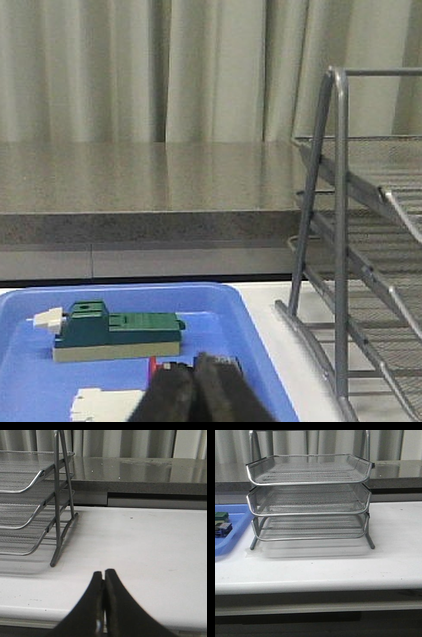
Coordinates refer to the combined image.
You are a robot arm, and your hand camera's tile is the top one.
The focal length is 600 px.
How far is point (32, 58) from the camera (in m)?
1.294
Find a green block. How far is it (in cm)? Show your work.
Location: (117, 334)
Endpoints: (57, 332), (184, 326)
Apparent span = √((184 - 57)² + (332 - 326)²) = 127 px
Actual span ≈ 12.3 cm
Distance from the camera = focal length · actual span / apparent span = 600 · 12.3 / 127 = 58.1 cm
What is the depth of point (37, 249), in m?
0.746
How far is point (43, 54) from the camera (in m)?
1.293
